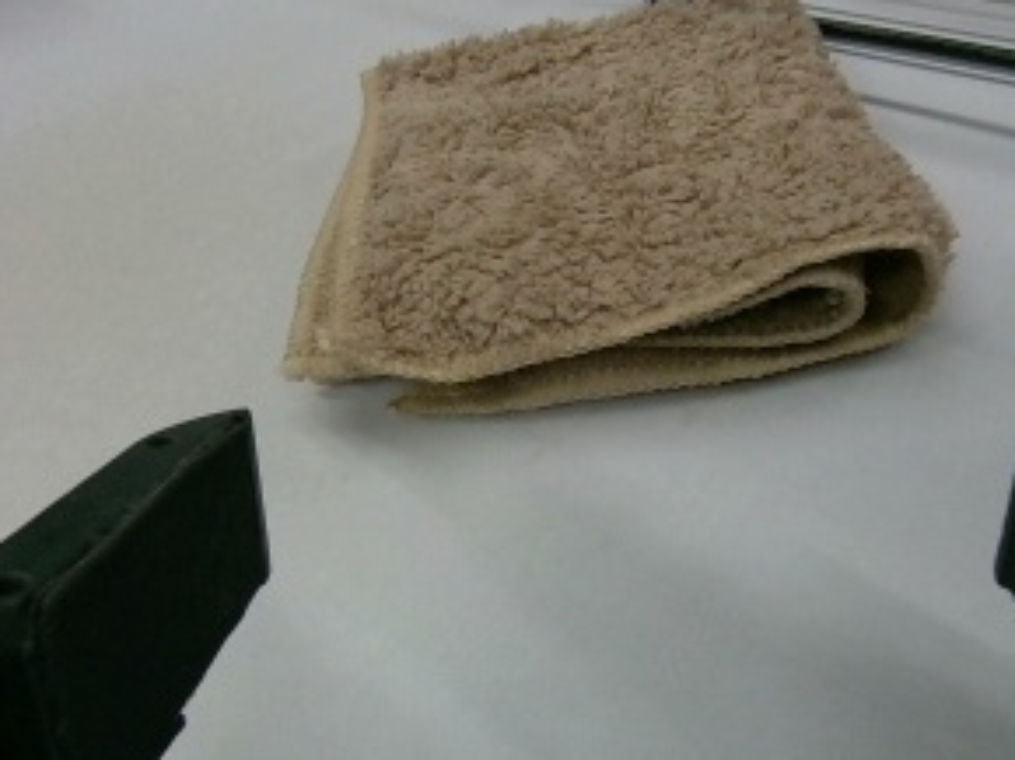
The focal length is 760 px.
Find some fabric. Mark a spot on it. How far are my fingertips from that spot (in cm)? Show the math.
Where the fingertips would meet: at (618, 439), depth ≈ 11.2 cm
Fabric: at (635, 218), depth ≈ 16.5 cm
Forward = object depth - fingertip depth = 16.5 - 11.2 = 5.3 cm
Right of the fingertips ≈ 0.8 cm
Down from the fingertips ≈ -4.4 cm
Total distance = sqrt(forward^2 + right^2 + down^2) = sqrt(5.3^2 + 0.8^2 + (-4.4)^2) = 6.9 cm
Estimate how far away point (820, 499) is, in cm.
13.9
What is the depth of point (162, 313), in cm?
21.0
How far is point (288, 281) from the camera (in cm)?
20.7
